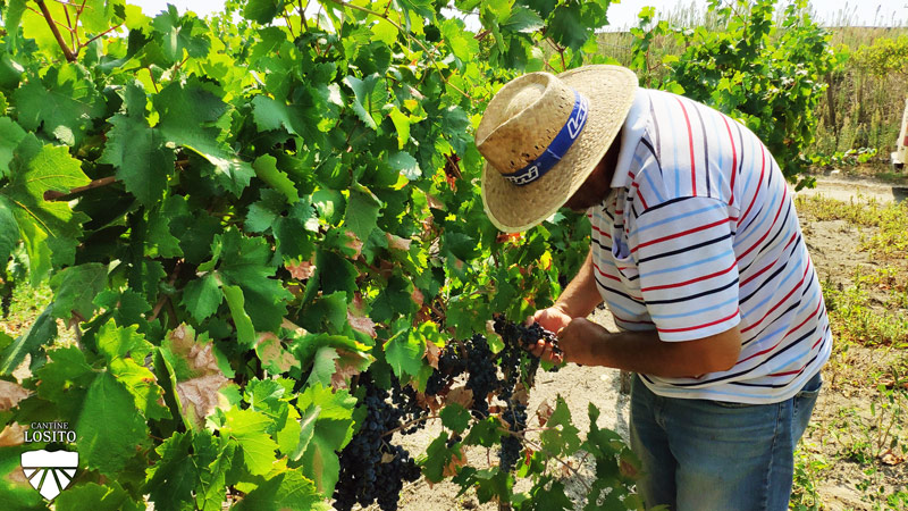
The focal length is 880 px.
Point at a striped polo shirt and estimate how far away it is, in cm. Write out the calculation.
Location: (709, 250)
Endpoints: (639, 89), (778, 400)
Size in pixels = √((778 - 639)² + (400 - 89)²) = 341 px
Actual size ≈ 58.3 cm
Depth = focal length · actual size / size in pixels = 880 · 58.3 / 341 = 150.5 cm
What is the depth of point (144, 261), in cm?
118.8
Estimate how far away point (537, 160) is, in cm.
151.4
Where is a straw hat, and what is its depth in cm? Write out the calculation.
Location: (548, 139)
Endpoints: (486, 212), (612, 66)
Size in pixels = √((612 - 486)² + (212 - 66)²) = 193 px
Actual size ≈ 33.4 cm
Depth = focal length · actual size / size in pixels = 880 · 33.4 / 193 = 152.3 cm
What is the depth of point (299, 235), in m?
1.293
